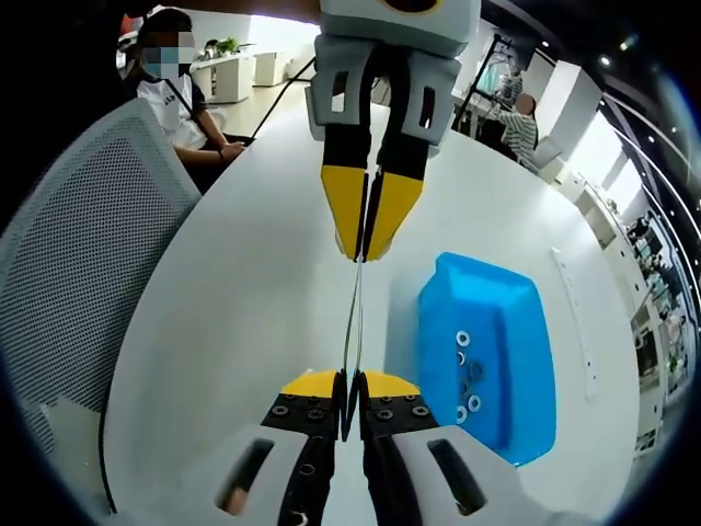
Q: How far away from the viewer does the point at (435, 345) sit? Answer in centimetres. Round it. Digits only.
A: 15
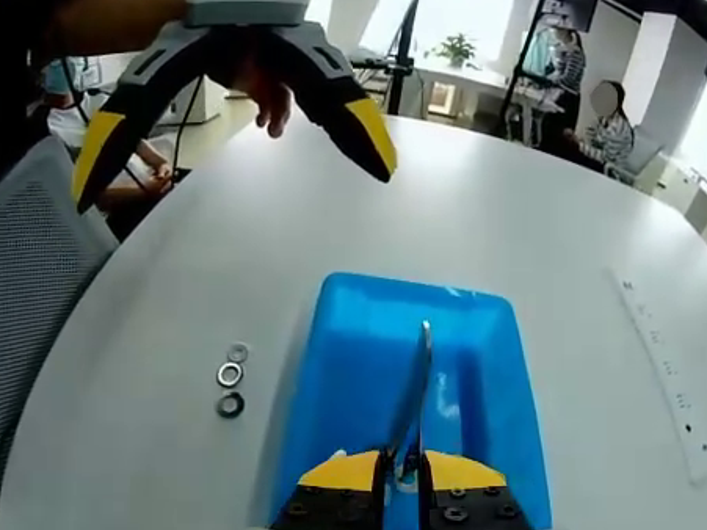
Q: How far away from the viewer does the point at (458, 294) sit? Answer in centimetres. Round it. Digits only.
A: 20
